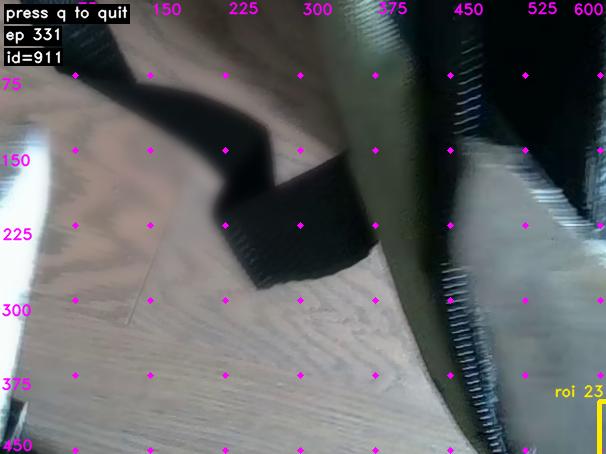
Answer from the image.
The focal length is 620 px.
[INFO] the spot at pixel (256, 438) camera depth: 40.0 cm.
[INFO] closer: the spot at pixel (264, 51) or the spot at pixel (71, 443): The spot at pixel (264, 51).
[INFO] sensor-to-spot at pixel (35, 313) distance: 32.2 cm.
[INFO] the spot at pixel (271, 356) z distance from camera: 35.3 cm.
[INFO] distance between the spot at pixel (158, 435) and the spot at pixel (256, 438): 6.2 cm.
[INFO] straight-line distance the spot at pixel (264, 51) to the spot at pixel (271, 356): 17.9 cm.
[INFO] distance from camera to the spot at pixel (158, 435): 39.4 cm.
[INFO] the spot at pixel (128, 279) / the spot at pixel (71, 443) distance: 15.6 cm.
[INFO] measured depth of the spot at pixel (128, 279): 31.1 cm.
